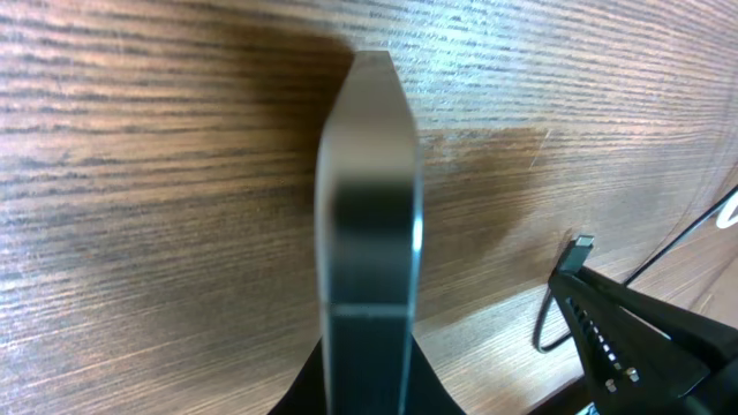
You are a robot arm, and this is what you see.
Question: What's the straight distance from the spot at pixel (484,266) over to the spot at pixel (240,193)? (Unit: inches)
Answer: 4.9

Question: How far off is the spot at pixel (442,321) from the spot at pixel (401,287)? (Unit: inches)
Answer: 5.7

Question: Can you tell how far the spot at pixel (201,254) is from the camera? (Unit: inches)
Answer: 3.6

